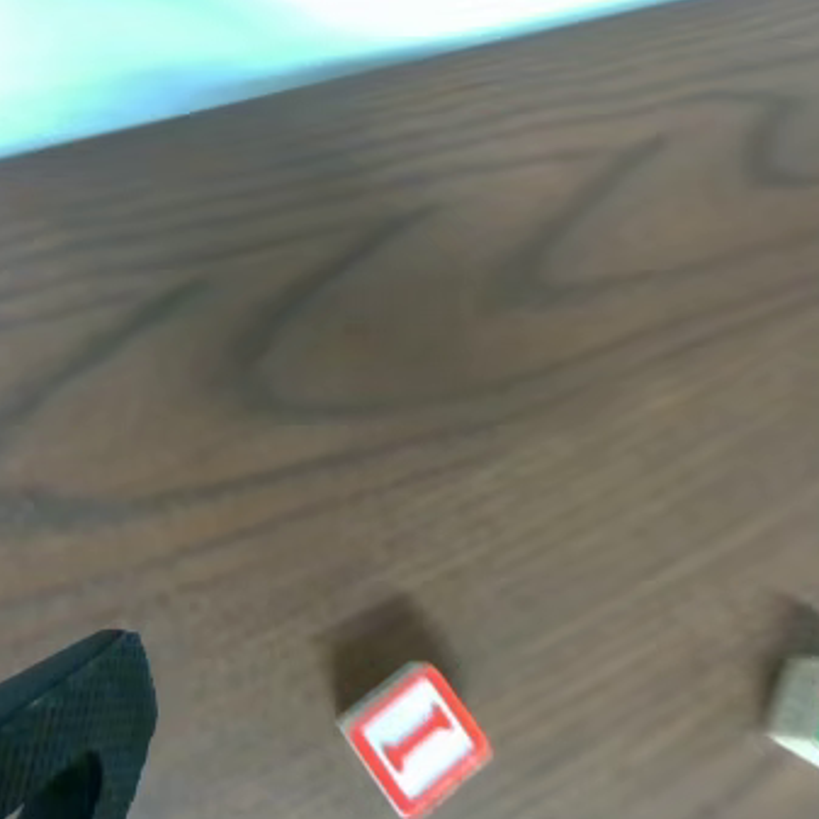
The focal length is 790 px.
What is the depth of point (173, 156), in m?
0.28
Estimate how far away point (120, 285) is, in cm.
26.5
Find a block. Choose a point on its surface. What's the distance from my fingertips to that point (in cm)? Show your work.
Where the fingertips would meet: at (499, 676), depth ≈ 9.5 cm
Block: at (411, 732), depth ≈ 21.6 cm
Ahead = object depth - fingertip depth = 21.6 - 9.5 = 12.1 cm
Right of the fingertips ≈ -2.5 cm
Down from the fingertips ≈ 5.9 cm
Total distance = √(ahead² + right² + down²) = √(12.1² + (-2.5)² + 5.9²) = 13.7 cm
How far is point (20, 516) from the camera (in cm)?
23.6
